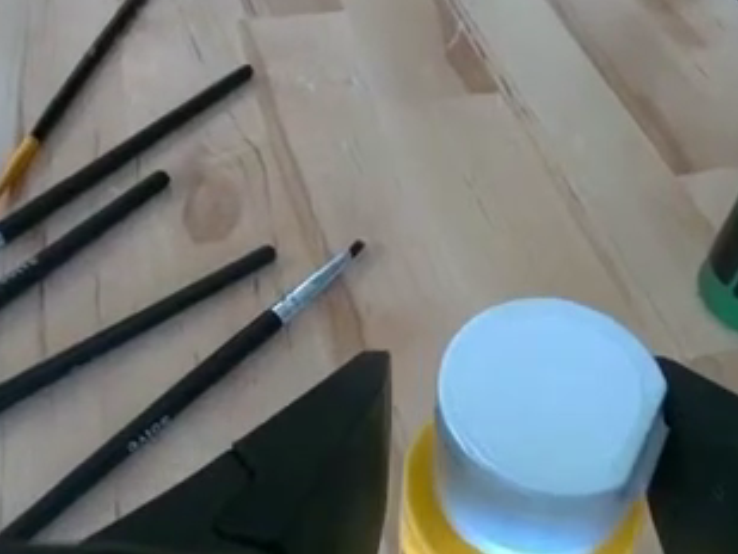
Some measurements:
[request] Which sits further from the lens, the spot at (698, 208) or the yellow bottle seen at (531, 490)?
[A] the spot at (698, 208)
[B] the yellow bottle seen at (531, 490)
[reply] [A]
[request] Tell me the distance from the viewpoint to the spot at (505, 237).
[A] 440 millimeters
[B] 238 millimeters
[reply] [B]
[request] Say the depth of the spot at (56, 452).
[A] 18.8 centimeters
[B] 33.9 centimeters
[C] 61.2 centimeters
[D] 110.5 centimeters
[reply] [A]
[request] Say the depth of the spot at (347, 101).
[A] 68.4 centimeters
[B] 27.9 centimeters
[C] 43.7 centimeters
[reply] [B]
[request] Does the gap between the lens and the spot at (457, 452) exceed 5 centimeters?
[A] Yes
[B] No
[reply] [A]
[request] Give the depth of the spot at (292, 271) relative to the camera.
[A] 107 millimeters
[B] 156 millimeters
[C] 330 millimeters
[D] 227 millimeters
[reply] [D]
